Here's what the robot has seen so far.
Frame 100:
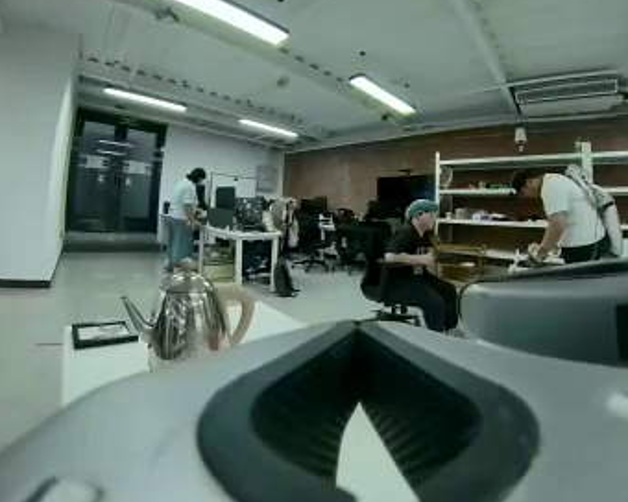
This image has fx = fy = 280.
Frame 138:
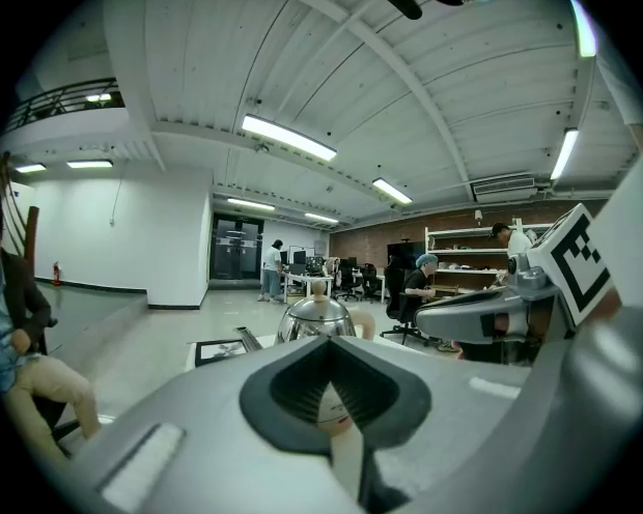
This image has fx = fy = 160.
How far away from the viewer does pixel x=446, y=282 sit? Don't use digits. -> Ten feet
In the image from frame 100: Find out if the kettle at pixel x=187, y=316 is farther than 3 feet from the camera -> Nope
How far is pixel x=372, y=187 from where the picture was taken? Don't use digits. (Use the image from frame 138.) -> Eleven feet
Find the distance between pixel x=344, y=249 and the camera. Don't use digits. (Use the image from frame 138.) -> Nineteen feet
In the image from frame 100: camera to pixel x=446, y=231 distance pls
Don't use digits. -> Thirteen feet
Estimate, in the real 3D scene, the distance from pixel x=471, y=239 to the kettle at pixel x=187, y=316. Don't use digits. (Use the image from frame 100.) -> Fourteen feet
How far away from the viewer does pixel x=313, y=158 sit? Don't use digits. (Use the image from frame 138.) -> Eight feet
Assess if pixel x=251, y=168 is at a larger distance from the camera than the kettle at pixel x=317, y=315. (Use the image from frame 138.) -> Yep
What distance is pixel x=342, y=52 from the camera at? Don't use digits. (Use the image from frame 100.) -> Eight feet
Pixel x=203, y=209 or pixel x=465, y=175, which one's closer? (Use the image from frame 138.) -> Pixel x=465, y=175
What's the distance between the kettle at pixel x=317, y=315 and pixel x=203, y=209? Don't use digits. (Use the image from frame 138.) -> Twelve feet
